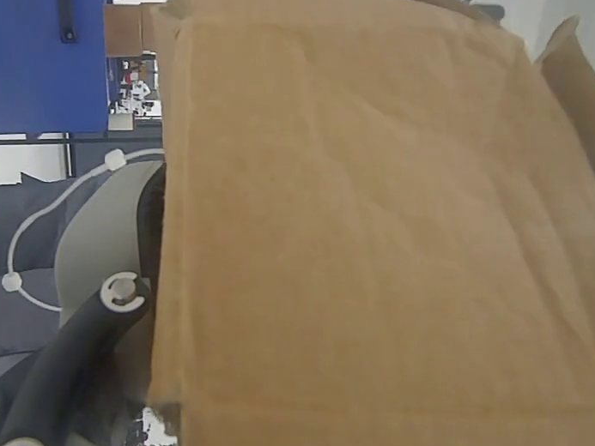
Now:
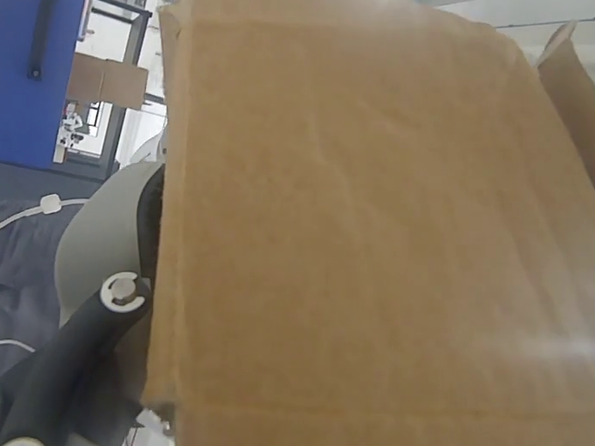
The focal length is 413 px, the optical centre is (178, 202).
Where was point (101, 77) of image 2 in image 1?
[139, 25]
